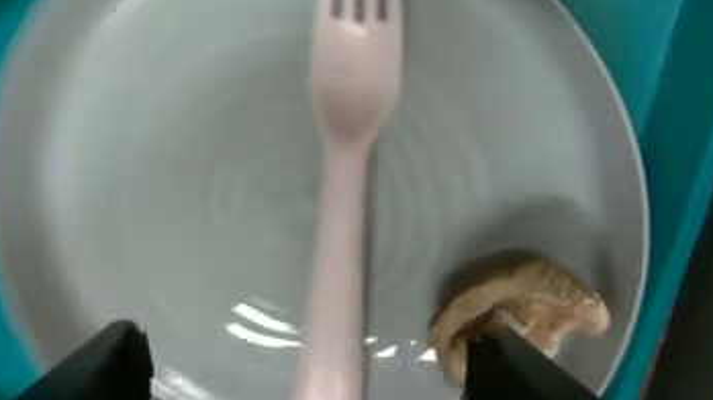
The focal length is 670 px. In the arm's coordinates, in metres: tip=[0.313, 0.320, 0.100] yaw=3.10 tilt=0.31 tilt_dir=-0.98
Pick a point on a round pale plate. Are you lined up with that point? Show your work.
Round pale plate: pixel (152, 166)
Going straight down, the gripper lands at: (374, 173)
Error right in the picture ≈ -0.070 m
Error up in the picture ≈ -0.001 m
Picture right, in the arm's axes = (cos(yaw), sin(yaw)) = (cos(3.10), sin(3.10)) = (-0.999, 0.042)
Picture up, in the arm's axes = (-sin(yaw), cos(yaw)) = (-0.042, -0.999)
Move = error right · picture right + error up · picture up = -0.070 · (-0.999, 0.042) + (-0.001) · (-0.042, -0.999) = (0.070, -0.002) m
Goal = tip + move = (0.313, 0.320) + (0.070, -0.002) = (0.383, 0.318) m
Length of the move = √(0.070² + (-0.002)²) = 0.070 m
Lined up (within 0.02 m)? 0.070 ≥ 0.02, so no
